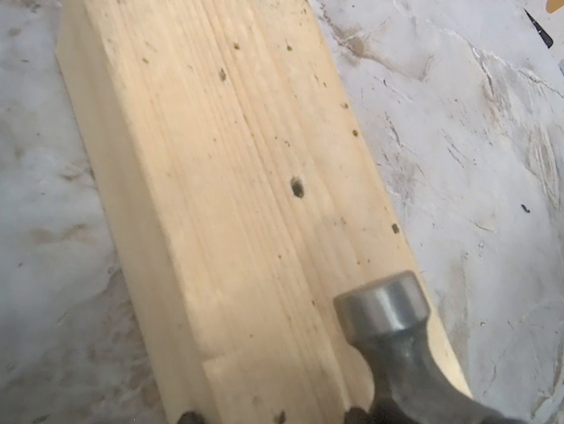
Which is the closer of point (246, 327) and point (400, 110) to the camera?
point (246, 327)

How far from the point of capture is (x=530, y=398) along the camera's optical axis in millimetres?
204

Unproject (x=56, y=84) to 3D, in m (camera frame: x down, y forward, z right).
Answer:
(-0.037, 0.124, -0.071)

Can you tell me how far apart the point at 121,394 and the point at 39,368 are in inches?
0.85

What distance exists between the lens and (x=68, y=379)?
0.103 m

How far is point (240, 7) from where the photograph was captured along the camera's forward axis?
0.411 ft

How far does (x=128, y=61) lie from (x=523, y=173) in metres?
0.268

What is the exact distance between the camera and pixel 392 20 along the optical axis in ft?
0.810

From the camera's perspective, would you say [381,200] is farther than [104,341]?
Yes

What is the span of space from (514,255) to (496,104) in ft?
0.351

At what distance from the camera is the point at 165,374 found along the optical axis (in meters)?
0.104

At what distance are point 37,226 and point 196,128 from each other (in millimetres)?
52

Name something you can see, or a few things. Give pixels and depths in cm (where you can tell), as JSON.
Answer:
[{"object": "wooden block", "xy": [233, 141], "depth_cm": 10.8}, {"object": "hammer", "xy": [406, 358]}]

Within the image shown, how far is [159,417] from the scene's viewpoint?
11.2 centimetres

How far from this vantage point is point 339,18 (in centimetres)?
21.8

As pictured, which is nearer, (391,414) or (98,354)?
(391,414)

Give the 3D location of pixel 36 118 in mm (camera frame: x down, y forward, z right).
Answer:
(-26, 118, -74)

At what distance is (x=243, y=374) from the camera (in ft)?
0.285
